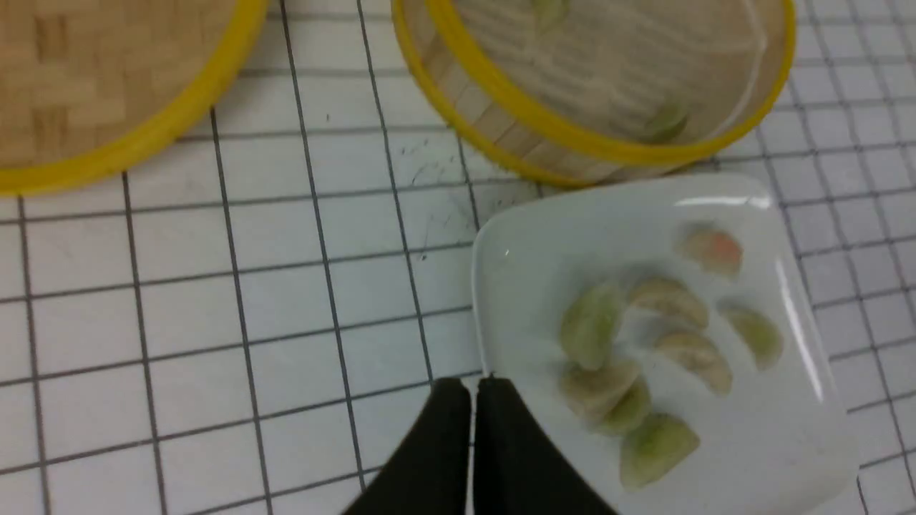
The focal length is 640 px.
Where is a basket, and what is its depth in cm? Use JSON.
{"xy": [596, 90], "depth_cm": 39.6}
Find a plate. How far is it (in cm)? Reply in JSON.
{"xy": [774, 460], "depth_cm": 41.4}
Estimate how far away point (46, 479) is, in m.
0.299
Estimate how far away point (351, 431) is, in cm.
34.5
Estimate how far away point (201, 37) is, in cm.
31.5
